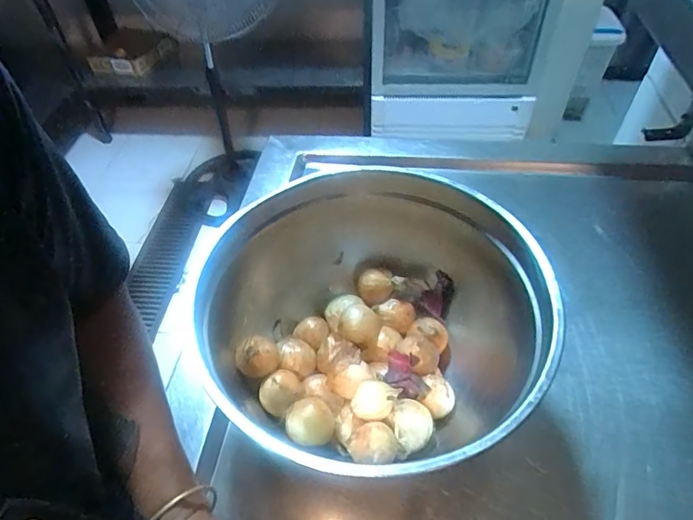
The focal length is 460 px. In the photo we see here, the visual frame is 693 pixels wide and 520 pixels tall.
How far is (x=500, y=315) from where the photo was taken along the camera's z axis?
1.730 ft

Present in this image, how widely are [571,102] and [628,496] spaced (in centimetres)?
242.4

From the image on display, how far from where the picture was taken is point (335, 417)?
44.3 centimetres

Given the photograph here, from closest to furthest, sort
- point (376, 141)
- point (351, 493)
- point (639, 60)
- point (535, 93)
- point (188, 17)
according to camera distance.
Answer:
point (351, 493) → point (376, 141) → point (188, 17) → point (535, 93) → point (639, 60)

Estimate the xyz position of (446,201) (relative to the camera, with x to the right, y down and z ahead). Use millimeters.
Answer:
(105, -62, 497)

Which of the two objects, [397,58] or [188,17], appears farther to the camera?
[397,58]

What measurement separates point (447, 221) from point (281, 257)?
199mm

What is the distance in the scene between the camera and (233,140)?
1907 millimetres

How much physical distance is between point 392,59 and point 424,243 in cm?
155.7

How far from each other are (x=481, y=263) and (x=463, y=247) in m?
0.028

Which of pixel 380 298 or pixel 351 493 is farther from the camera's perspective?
pixel 380 298

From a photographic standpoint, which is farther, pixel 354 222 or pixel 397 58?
pixel 397 58

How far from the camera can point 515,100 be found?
1.752 meters

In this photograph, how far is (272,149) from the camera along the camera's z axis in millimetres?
760

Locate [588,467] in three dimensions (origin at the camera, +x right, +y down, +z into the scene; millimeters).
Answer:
(233, 200, 464)

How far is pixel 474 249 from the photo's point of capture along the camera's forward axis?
1.718 ft

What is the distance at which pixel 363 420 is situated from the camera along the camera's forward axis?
0.423 m

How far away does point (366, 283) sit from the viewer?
53.8 cm

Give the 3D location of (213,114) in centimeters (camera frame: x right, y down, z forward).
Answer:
(-56.8, -61.9, 193.8)

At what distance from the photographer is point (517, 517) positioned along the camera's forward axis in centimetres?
43.0

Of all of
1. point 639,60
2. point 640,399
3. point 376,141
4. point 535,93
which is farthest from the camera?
point 639,60

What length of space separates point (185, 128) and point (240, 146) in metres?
0.278

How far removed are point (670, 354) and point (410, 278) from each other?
0.952 ft
